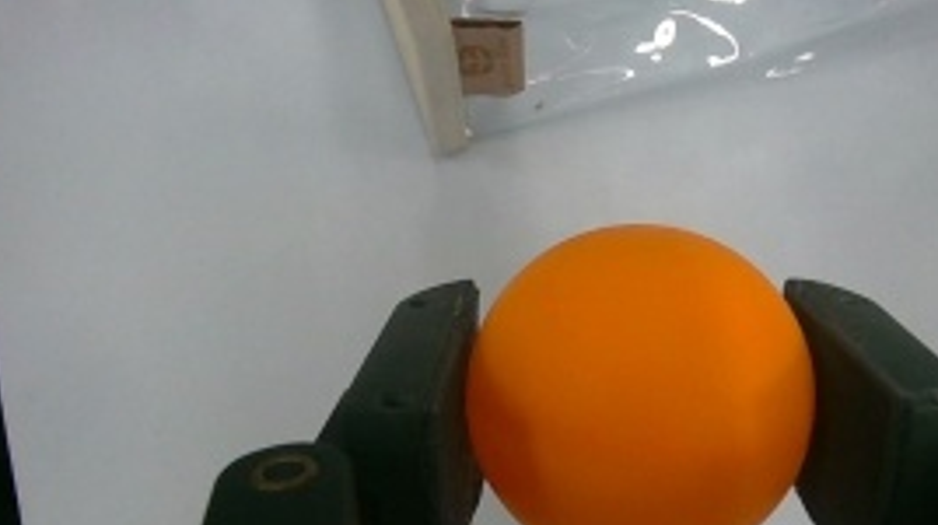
Estimate the smooth orange ball's real width, not how big it looks in the image. Give it in inches. 1.7 in.
Estimate the distance from the camera to the smooth orange ball. Give it in inches. 3.5 in.
